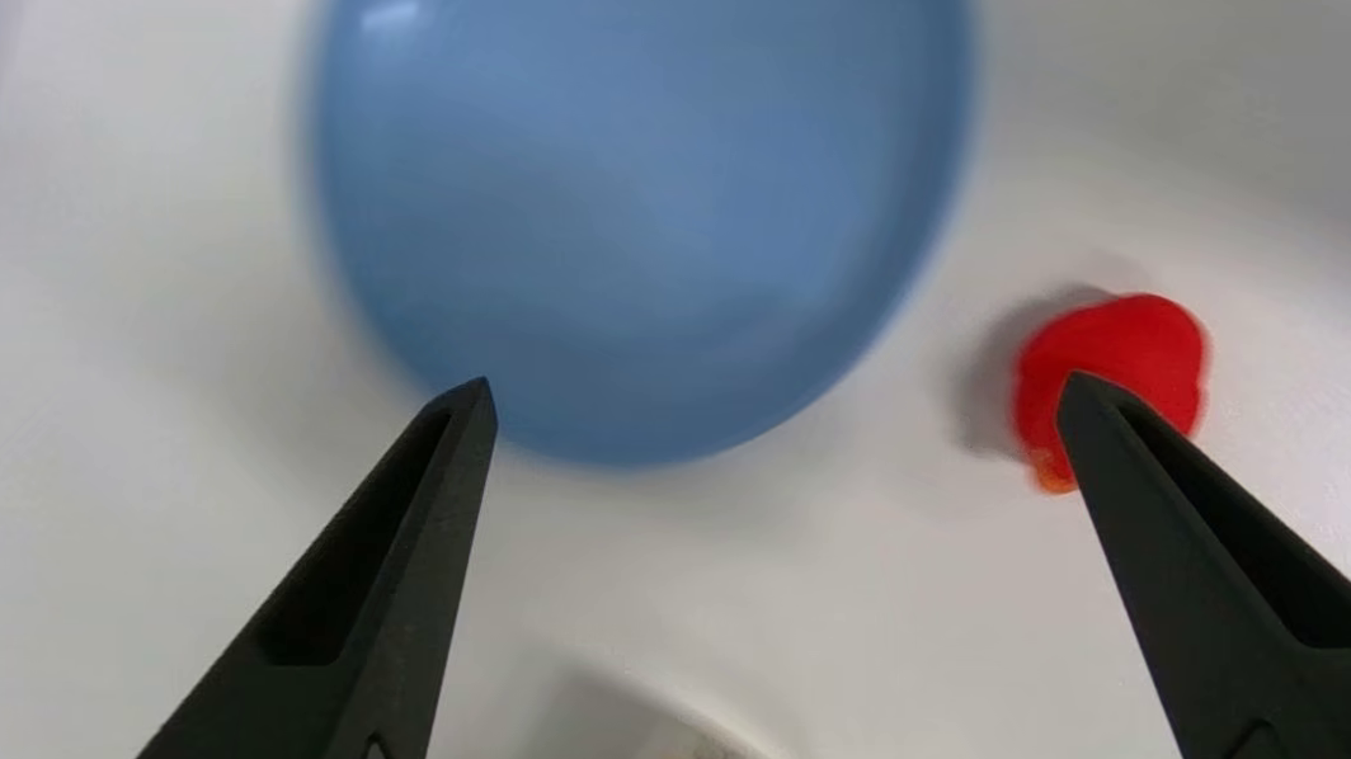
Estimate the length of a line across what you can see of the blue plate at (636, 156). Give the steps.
Real span: about 18.3 cm
Edge pixels: (326, 219), (941, 219)
Apparent span = 941 - 326 = 615 px
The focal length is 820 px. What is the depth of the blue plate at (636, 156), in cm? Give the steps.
Depth = focal length * real span / apparent span = 820 * 18.3 / 615 = 24.4 cm
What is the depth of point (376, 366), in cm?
28.4
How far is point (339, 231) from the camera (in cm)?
25.0
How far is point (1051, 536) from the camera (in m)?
0.227
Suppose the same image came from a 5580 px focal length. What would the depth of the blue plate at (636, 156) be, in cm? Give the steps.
Depth = focal length * real span / apparent span = 5580 * 18.3 / 615 = 166.0 cm
